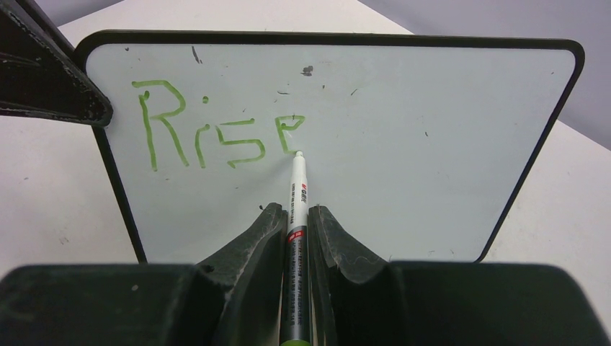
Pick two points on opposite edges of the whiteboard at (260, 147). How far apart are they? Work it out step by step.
Actual size ≈ 29.1 cm
Opposite edges: (100, 147), (540, 147)
Apparent size = 540 - 100 = 440 px
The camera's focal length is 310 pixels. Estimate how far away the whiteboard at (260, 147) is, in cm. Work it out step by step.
Depth = focal length × actual size / apparent size = 310 × 29.1 / 440 = 20.5 cm
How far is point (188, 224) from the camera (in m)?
0.212
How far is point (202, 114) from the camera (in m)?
0.172
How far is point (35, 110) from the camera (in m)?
0.143
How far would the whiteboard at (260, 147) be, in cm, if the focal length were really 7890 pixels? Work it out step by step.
Depth = focal length × actual size / apparent size = 7890 × 29.1 / 440 = 521.8 cm
